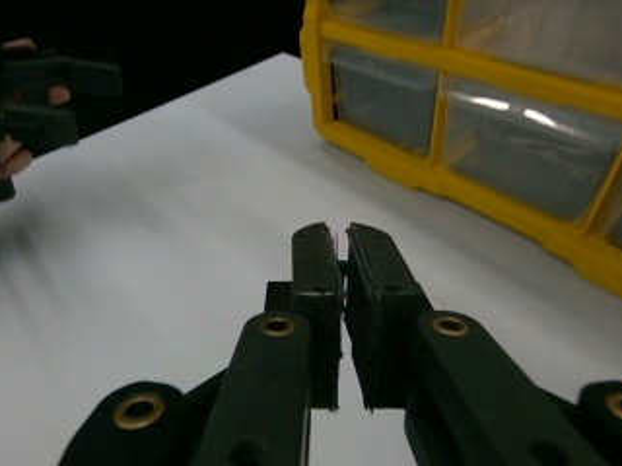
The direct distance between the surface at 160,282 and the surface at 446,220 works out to 9.0 inches.
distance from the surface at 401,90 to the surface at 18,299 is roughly 13.4 inches
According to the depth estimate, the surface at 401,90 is 13.3 inches from the camera.
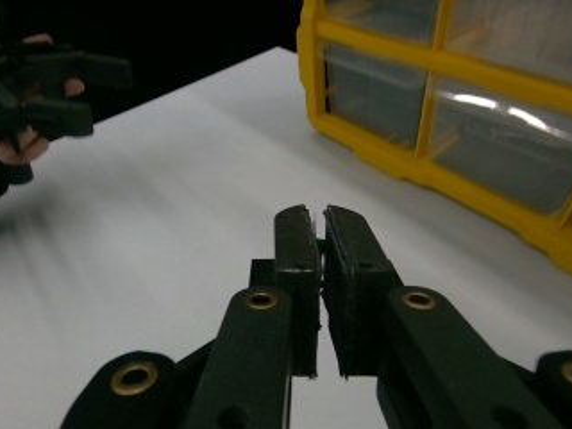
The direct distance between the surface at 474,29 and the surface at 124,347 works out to 12.6 inches.
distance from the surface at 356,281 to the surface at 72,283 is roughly 12.0 inches
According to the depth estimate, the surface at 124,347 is 10.5 inches from the camera.
